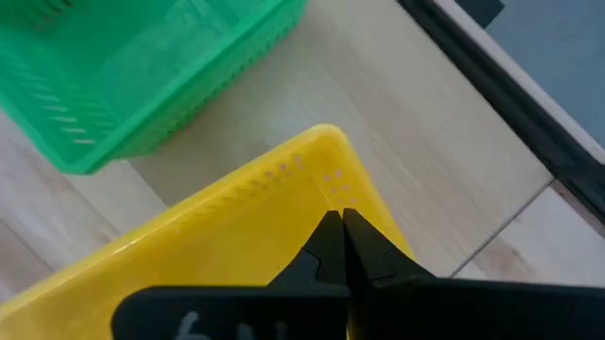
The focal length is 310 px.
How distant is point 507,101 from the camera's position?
21.1 cm

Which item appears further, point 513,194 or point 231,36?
point 513,194

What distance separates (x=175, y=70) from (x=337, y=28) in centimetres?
11.3

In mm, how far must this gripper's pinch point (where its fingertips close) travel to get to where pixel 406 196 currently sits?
108

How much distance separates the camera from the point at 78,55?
0.647 feet

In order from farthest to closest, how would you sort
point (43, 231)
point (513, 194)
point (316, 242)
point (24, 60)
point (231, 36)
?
point (43, 231) → point (513, 194) → point (24, 60) → point (231, 36) → point (316, 242)

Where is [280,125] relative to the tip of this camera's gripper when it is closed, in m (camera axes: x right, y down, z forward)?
(-0.028, -0.049, 0.093)

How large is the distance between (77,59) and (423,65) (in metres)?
0.231

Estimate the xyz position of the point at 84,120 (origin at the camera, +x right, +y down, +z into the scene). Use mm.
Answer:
(-121, -28, 164)

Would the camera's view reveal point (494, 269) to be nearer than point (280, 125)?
No

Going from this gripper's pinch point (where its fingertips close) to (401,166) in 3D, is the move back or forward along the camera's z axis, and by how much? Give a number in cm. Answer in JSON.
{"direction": "forward", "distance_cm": 9.5}

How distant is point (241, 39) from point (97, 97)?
0.408 ft

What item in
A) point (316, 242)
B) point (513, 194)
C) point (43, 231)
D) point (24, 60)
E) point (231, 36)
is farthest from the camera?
point (43, 231)

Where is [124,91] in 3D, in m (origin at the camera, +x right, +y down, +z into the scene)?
(-0.120, -0.052, 0.198)

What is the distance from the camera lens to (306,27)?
21.0 centimetres

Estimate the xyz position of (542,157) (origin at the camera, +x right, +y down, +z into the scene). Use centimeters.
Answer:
(16.4, -1.0, 21.0)

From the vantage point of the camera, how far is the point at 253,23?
0.438ft

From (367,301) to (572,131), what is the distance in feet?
0.803

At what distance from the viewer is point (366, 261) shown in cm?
6.9

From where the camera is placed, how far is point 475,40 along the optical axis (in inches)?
8.69

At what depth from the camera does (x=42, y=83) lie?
15.6 centimetres

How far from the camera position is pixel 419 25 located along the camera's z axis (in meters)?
0.208

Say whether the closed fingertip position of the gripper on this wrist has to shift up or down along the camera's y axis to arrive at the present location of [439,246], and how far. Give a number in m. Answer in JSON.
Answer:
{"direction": "down", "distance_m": 0.032}

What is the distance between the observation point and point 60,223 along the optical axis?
0.758 feet

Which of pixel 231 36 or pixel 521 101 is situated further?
pixel 521 101

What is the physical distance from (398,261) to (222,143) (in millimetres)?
171

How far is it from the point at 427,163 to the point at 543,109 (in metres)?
0.097
